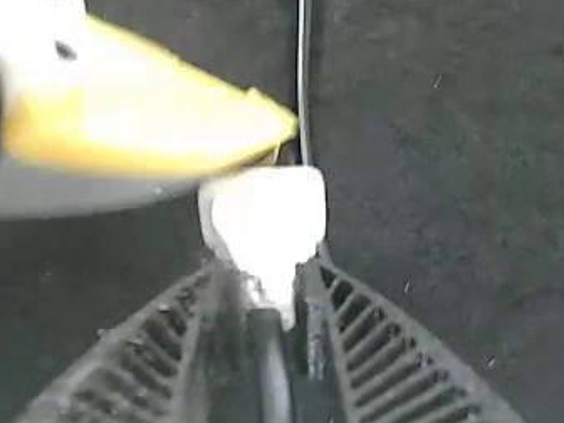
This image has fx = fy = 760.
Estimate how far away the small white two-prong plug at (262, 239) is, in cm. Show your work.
Physical size: about 2.4 cm
Edges: (262, 168), (262, 306)
Size in the image = 306 - 168 = 138 px
Depth = focal length * physical size / size in the image = 760 * 2.4 / 138 = 13.2 cm
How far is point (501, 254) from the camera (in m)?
0.233
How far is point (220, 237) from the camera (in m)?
0.133
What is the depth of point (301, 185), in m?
0.134
